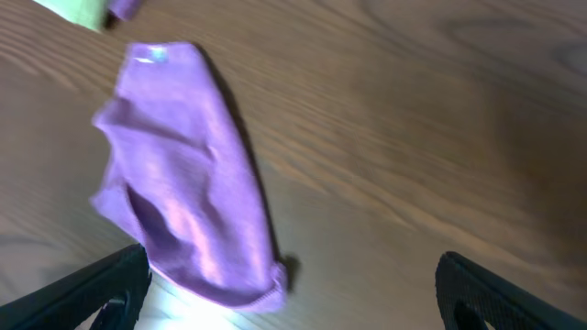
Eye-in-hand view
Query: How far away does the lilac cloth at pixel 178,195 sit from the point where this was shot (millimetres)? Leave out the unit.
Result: 337
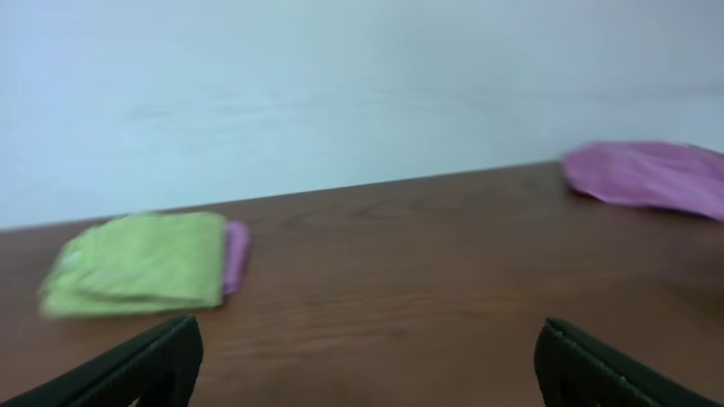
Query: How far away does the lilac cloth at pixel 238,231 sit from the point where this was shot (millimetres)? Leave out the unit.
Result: 490
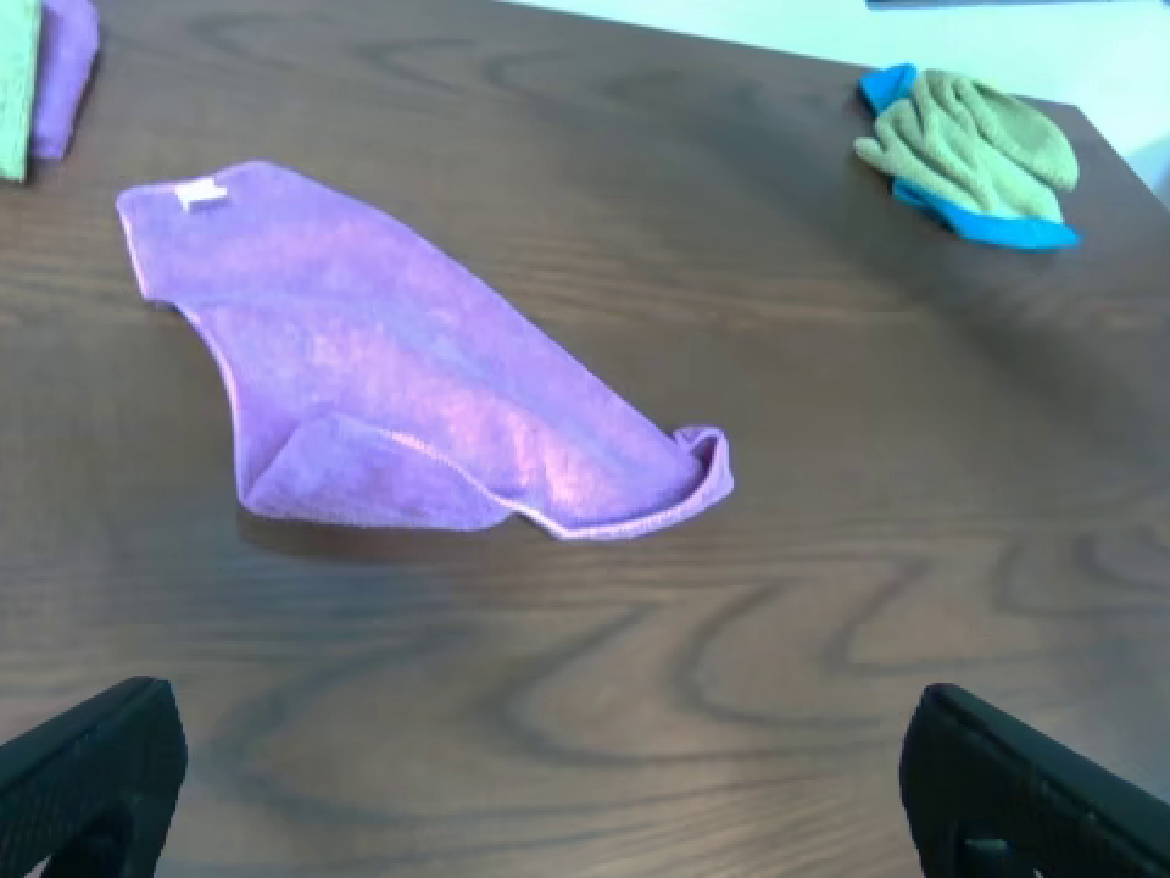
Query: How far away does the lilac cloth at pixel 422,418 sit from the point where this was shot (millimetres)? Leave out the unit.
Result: 388
